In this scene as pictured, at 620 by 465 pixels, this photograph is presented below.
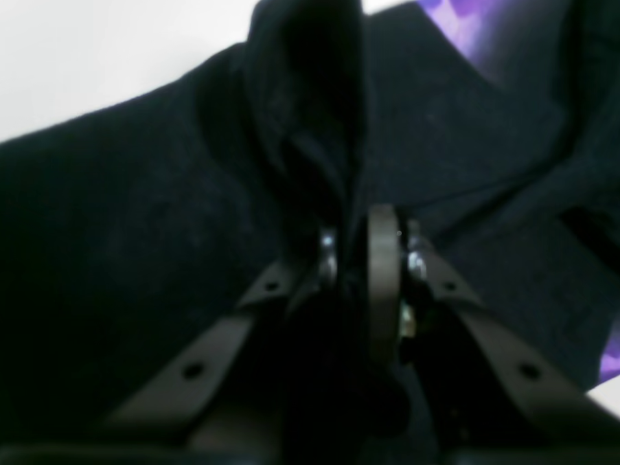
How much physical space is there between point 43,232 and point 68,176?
0.021 meters

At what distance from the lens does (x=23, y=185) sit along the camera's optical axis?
0.144 m

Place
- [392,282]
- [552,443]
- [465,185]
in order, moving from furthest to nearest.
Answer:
[465,185] → [392,282] → [552,443]

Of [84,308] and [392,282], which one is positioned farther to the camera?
[84,308]

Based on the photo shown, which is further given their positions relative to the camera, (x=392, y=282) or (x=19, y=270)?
(x=19, y=270)

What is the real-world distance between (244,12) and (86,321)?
5.35 inches

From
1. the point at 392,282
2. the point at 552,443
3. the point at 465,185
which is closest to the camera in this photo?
the point at 552,443

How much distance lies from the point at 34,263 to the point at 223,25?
0.116m

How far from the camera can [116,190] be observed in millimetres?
144

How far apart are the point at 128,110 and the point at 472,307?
0.134 meters

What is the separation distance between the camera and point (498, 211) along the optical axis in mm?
133

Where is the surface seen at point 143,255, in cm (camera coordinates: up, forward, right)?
(-0.8, 14.3, -5.8)

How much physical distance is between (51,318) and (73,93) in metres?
0.089

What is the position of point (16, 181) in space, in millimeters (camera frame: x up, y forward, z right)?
(18, 144, -100)

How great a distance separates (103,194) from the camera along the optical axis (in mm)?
144

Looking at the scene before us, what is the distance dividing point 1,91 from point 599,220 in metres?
0.245

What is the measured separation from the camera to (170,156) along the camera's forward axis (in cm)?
14.3

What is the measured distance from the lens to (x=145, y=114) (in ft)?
0.471

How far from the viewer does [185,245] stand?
14.2cm

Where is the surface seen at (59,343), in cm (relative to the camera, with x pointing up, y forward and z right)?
(-3.9, 14.3, -8.6)

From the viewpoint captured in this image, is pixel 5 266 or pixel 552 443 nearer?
pixel 552 443

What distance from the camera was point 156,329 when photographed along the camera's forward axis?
14.3cm

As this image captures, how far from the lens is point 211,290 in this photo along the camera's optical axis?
14.2 cm
